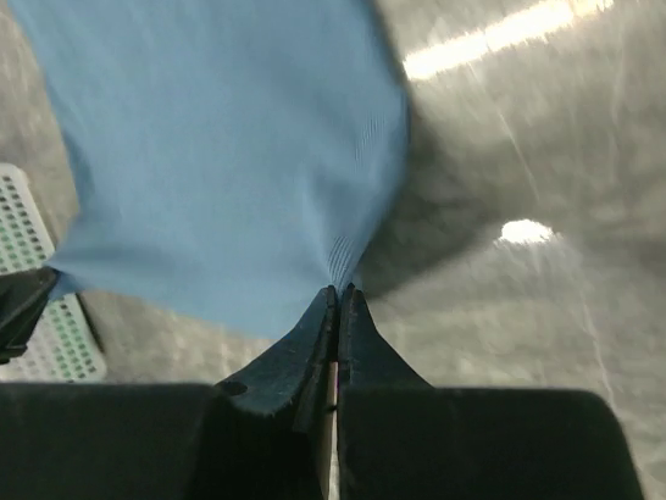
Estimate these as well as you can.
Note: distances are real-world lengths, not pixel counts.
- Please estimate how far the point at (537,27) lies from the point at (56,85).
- approximately 39.4 centimetres
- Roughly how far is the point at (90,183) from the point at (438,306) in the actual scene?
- approximately 34.0 centimetres
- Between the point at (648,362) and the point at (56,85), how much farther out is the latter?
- approximately 25.1 centimetres
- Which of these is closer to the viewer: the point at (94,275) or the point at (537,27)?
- the point at (537,27)
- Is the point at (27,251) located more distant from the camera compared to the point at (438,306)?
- yep
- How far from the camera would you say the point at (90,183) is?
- approximately 41.6 centimetres
